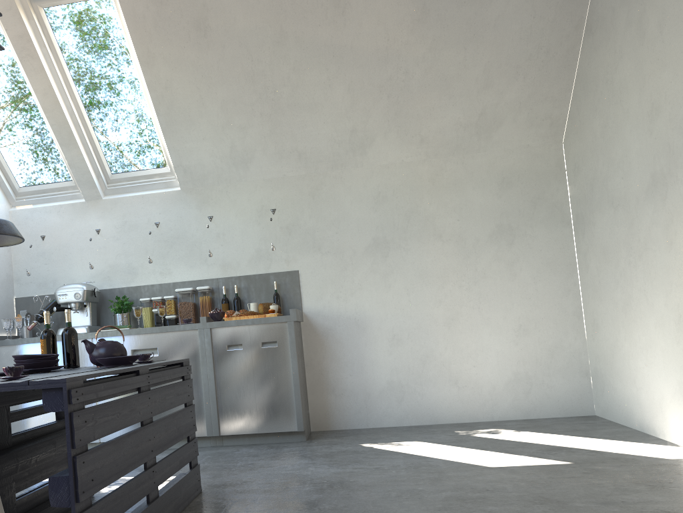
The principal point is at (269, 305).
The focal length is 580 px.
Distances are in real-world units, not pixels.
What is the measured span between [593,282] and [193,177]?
3570 millimetres

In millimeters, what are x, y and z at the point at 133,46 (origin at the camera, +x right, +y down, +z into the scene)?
(-1088, -2113, 4750)

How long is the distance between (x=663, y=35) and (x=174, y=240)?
13.1ft

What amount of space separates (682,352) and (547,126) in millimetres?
2334

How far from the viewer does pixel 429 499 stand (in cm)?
295

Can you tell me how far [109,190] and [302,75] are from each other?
2.22 m

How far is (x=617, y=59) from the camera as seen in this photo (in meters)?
3.96

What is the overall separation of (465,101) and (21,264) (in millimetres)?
4429

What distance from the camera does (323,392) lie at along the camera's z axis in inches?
209

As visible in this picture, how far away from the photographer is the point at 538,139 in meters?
5.07

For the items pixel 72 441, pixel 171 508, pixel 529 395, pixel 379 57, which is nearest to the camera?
pixel 72 441

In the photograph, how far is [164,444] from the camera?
2.93 metres

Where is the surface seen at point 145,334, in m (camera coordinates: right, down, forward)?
(-1.07, 0.25, 5.02)

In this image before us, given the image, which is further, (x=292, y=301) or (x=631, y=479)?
(x=292, y=301)

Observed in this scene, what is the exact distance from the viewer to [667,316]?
12.0 feet

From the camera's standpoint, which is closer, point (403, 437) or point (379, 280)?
point (403, 437)

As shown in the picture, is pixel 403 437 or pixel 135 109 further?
pixel 135 109

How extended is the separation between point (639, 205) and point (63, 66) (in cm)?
454

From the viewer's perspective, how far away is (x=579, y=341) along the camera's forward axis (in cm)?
500

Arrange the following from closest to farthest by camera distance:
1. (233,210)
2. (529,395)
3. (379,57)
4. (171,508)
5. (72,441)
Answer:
(72,441) < (171,508) < (379,57) < (529,395) < (233,210)

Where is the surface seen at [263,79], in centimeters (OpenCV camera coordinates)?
(-3, -187, 481)

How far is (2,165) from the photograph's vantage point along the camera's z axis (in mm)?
5656

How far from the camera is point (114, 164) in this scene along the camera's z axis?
18.5ft
